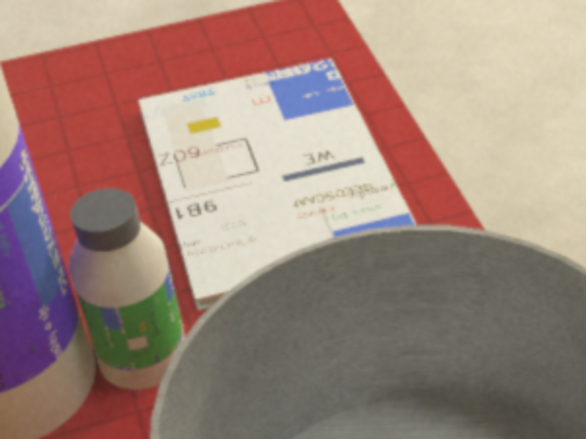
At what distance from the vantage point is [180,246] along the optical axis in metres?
0.671

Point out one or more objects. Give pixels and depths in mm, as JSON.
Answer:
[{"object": "bottle", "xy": [124, 289], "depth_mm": 549}, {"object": "book", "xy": [266, 170], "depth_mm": 702}]

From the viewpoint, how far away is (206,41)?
828mm

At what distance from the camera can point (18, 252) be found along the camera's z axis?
51.4cm

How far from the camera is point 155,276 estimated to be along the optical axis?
556mm

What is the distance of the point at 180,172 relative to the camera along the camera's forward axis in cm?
70.7

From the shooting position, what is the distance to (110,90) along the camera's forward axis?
0.793 meters

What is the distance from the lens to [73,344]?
57.3 cm
